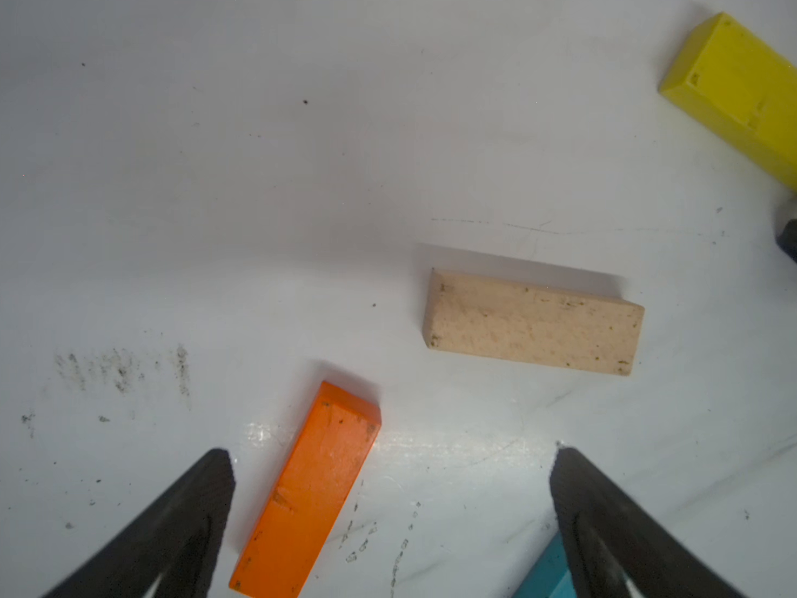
how far to the yellow block at (731, 82) from gripper tips in each direction
A) left: 129mm, then up: 83mm, then forward: 91mm
B) right: 129mm, then up: 83mm, then forward: 91mm
C) right: 129mm, then down: 83mm, then forward: 91mm
D) left: 129mm, then down: 83mm, then forward: 91mm
Answer: B) right: 129mm, then up: 83mm, then forward: 91mm
Give the lateral move that would center the gripper on the orange block at (342, 423).
A) right: 21mm
B) left: 21mm
Answer: B) left: 21mm
I need the distance between the fingertips and the beige block at (490, 317).
A) 37mm
B) 19mm
C) 70mm
Answer: C) 70mm
If the end effector travels 20mm straight along where it's pointed, does it stop short of the orange block at (342, 423)?
A) Yes
B) No
Answer: A) Yes
